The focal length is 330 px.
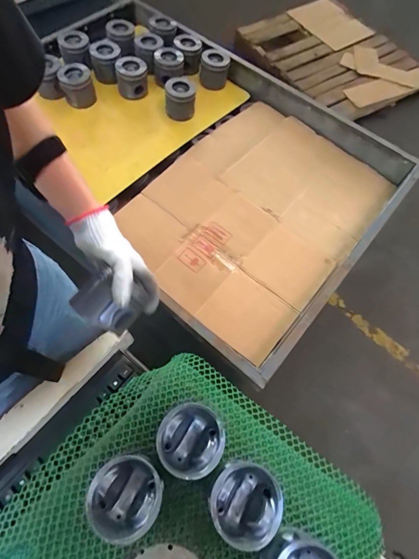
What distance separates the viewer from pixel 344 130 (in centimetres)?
91.9

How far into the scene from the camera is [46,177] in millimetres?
404

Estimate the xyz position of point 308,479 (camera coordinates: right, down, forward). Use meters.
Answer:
(0.139, 0.282, 0.462)

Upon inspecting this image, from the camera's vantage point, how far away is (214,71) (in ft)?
3.234

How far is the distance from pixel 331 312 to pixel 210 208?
2.792 feet

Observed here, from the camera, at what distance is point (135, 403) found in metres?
0.495

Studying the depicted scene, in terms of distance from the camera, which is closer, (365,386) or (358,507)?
(358,507)

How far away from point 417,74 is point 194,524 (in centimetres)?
232.3

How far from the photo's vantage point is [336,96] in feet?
6.192

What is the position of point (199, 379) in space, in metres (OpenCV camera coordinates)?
(-0.016, 0.158, 0.515)

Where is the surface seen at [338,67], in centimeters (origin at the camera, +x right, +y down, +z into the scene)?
(75.8, -124.3, 191.9)

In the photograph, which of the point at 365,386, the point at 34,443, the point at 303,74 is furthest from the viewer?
the point at 303,74

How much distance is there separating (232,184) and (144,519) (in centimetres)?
71.8

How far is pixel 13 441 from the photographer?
518 millimetres

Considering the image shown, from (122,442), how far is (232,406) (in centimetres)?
16.7

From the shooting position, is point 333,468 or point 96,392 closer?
point 333,468

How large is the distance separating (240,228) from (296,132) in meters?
0.406

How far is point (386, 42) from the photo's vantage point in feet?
7.078

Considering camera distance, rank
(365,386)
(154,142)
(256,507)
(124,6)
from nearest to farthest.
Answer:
1. (256,507)
2. (154,142)
3. (124,6)
4. (365,386)

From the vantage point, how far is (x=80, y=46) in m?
0.918

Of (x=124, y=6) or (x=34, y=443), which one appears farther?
(x=124, y=6)

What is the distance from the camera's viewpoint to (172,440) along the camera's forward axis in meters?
0.424

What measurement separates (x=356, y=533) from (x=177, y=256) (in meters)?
0.578
